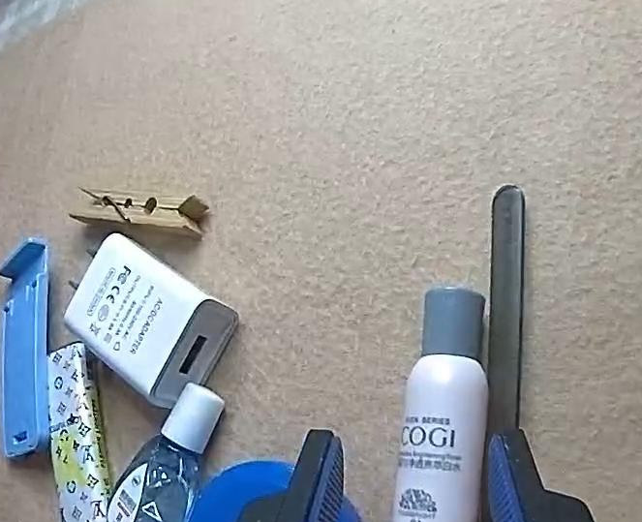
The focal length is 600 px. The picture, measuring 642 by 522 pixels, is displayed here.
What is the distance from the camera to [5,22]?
1.077 ft

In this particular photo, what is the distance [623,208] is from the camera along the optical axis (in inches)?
5.76

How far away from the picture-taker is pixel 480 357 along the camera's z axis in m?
0.15

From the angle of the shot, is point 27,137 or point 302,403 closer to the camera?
point 302,403

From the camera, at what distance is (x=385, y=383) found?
157mm

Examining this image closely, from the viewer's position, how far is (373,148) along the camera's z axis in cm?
18.2

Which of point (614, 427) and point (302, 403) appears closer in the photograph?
point (614, 427)

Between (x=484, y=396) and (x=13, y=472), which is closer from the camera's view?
(x=484, y=396)

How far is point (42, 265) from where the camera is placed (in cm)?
21.1

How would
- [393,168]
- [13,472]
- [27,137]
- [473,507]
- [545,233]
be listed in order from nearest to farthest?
[473,507]
[545,233]
[393,168]
[13,472]
[27,137]

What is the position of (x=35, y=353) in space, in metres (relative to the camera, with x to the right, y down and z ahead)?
(-0.103, 0.031, 0.195)

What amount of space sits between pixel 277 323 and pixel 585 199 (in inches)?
3.72

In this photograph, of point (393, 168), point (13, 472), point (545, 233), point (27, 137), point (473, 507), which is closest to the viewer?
point (473, 507)

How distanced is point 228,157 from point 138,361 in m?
0.08

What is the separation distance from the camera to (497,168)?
164mm

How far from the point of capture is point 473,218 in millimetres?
163

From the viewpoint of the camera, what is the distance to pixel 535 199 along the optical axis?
0.16 meters

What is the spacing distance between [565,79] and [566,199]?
0.04 m

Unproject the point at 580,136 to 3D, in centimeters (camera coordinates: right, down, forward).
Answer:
(7.3, -3.7, 15.8)

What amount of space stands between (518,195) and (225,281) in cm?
9.2

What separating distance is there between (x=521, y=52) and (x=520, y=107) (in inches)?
0.85

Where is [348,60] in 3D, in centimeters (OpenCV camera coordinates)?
(0.8, -6.9, 19.9)

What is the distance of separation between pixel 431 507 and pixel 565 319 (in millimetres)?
59
